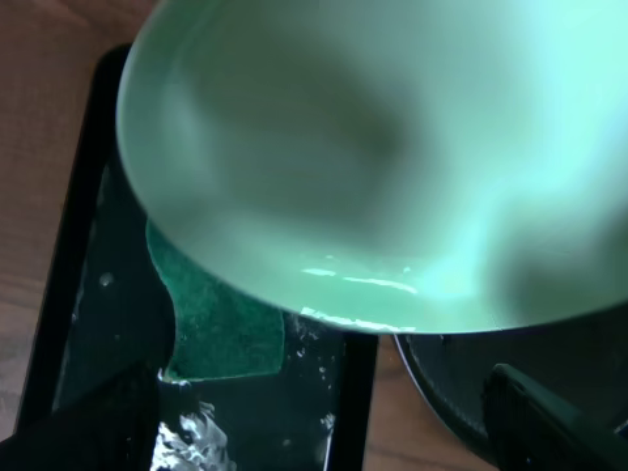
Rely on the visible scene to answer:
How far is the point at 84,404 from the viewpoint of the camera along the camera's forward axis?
7.1cm

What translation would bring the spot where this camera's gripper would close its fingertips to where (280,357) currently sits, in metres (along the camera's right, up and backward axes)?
(-0.023, -0.045, -0.180)

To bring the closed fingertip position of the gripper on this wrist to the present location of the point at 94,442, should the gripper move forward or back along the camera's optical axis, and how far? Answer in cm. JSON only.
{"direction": "back", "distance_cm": 2.5}

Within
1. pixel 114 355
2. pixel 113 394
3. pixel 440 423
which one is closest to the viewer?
pixel 113 394

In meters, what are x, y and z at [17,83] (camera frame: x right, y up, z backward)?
(-0.176, 0.090, -0.254)

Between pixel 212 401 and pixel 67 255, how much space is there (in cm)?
12.3

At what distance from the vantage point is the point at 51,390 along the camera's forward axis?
0.241 metres

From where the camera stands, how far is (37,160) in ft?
0.830

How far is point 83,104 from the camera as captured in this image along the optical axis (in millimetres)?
263

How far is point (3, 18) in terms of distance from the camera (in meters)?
0.254

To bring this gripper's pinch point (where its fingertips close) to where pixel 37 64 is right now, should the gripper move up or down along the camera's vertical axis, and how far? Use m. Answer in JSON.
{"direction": "up", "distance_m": 0.137}

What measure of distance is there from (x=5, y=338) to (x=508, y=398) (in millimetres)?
265

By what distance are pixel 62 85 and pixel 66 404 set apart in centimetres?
18.9

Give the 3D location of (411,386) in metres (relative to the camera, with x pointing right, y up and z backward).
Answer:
(0.072, -0.111, -0.310)

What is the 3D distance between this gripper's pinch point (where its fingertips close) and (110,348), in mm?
202

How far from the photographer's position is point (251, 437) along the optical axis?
272 millimetres

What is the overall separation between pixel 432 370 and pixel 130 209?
9.35 inches

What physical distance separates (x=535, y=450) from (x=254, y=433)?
23.1 centimetres

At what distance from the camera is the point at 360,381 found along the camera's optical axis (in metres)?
0.287

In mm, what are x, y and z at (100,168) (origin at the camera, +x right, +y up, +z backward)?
(-130, 41, -259)

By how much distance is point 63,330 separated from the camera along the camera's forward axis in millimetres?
246

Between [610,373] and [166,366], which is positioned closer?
[166,366]

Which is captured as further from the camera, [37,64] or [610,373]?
[610,373]

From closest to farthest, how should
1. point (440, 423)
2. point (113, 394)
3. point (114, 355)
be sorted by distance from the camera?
1. point (113, 394)
2. point (114, 355)
3. point (440, 423)

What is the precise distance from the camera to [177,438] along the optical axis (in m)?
0.259

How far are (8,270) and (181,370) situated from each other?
0.113 m
